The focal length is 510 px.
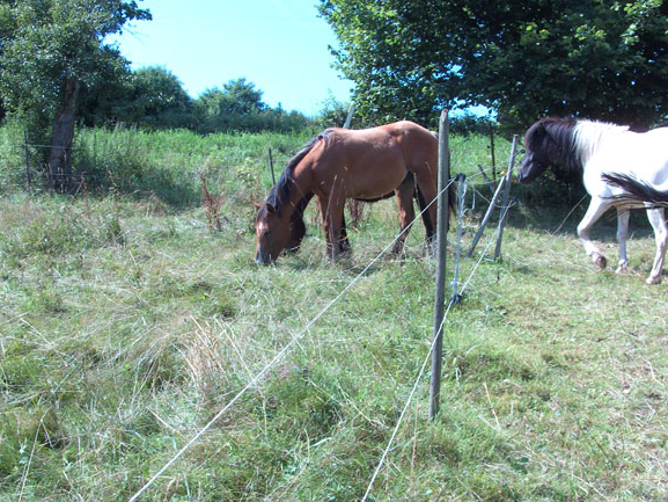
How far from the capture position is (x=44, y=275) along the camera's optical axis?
535cm

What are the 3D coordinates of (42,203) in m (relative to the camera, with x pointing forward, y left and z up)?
(8.37, 4.84, 0.79)

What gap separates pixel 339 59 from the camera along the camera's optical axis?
10739 mm

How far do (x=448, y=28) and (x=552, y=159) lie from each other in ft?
12.4

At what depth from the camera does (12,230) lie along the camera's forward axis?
264 inches

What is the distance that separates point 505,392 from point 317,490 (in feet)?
5.12

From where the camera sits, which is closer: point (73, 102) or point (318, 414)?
point (318, 414)

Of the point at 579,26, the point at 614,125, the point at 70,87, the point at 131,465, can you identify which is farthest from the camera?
the point at 70,87

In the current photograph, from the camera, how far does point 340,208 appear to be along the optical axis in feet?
20.4

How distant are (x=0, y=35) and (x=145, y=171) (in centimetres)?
522

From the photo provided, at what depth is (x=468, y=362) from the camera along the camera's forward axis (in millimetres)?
3666

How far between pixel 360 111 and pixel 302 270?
573 cm

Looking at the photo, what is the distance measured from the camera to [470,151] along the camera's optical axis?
1281 centimetres

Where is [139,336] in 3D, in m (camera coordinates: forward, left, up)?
(3.80, 1.46, -0.64)

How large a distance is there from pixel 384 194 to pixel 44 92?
7.37 metres

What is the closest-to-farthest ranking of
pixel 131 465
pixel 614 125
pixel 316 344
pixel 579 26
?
1. pixel 131 465
2. pixel 316 344
3. pixel 614 125
4. pixel 579 26

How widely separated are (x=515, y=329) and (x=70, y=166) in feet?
30.3

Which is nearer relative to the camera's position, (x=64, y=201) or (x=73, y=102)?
(x=64, y=201)

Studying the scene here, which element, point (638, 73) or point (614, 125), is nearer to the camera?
point (614, 125)

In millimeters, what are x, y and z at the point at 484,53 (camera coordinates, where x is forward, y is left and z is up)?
(8999, -2572, 3372)

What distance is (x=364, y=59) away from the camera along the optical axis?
388 inches

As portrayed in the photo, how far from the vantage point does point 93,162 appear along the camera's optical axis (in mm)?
10466

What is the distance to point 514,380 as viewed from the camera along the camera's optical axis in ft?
11.5
